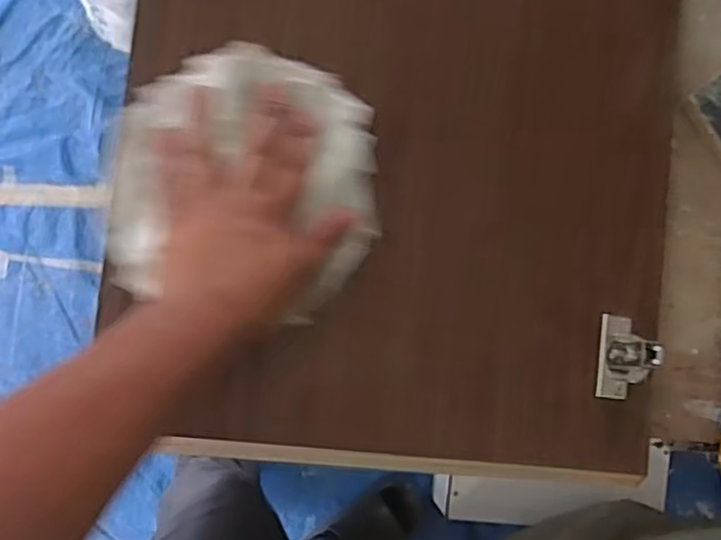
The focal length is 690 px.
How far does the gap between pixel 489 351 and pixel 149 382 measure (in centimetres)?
22.9

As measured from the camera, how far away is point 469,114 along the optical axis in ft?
1.67

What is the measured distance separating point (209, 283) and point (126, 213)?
0.326 ft

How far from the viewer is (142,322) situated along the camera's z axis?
394 millimetres

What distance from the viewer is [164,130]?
0.49 meters

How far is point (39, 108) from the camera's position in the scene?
4.250 ft

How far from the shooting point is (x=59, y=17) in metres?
1.30

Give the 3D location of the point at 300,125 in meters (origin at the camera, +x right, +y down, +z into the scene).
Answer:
(-0.037, -0.096, 0.486)

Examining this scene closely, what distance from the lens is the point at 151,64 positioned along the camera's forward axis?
0.51 meters

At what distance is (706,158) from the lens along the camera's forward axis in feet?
1.71

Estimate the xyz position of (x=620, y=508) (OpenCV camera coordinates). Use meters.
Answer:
(0.402, 0.368, 0.989)

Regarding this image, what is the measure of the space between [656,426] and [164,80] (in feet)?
1.43

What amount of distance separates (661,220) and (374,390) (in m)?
0.25

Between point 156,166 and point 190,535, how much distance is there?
332 millimetres

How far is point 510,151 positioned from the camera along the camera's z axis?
1.655 ft

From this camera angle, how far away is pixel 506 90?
50.9 cm

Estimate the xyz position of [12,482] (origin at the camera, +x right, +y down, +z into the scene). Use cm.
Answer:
(-16.1, 10.1, 33.6)

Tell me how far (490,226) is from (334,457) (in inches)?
7.89
